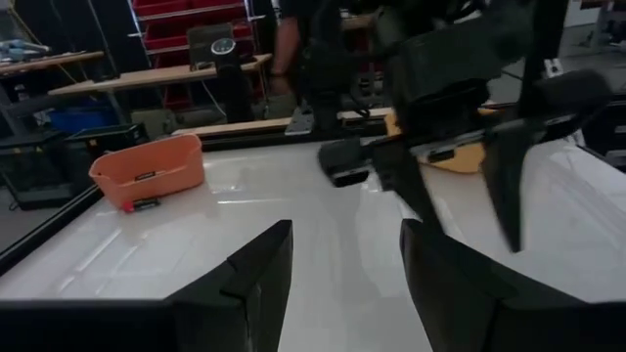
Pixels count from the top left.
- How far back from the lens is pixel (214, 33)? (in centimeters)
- 305.8 cm.
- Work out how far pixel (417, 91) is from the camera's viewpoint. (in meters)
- 0.183 m.
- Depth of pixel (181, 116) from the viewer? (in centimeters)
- 362.4 cm.
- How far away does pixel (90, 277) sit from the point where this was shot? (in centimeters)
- 33.4 cm.
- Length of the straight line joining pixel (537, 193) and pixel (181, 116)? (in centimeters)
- 379.2 cm.
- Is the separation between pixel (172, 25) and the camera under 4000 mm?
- Yes.
